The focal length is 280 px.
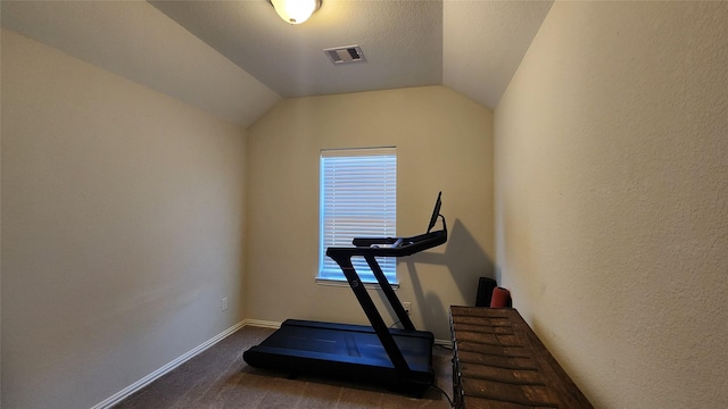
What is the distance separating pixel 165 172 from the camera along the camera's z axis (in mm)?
2318

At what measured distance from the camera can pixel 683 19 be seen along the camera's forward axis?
57 cm

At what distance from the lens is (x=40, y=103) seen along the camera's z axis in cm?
157

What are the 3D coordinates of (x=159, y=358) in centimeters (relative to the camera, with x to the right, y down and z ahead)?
(-164, 124, 224)

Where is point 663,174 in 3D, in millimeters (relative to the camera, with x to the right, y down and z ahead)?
(668, -67, 621)

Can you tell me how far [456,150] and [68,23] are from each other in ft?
9.47

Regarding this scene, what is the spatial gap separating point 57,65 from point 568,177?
277 cm

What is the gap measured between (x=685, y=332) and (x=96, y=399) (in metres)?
2.87

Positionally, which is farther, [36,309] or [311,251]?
[311,251]

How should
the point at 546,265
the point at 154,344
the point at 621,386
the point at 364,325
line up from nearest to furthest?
the point at 621,386 → the point at 546,265 → the point at 154,344 → the point at 364,325

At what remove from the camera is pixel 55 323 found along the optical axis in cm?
162

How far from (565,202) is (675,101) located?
59cm

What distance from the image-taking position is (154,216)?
2221 mm

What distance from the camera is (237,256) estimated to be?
3.13 m

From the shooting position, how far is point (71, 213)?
170cm

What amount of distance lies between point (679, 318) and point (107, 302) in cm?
275

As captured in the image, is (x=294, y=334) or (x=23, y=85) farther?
(x=294, y=334)

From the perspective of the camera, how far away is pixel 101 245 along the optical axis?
72.9 inches

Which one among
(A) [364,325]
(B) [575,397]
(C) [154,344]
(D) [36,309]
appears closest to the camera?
(B) [575,397]

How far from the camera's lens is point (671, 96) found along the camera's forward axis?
599 mm

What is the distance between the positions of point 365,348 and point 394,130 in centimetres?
209

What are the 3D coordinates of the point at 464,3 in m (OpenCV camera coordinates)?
(0.54, -1.08, 1.50)
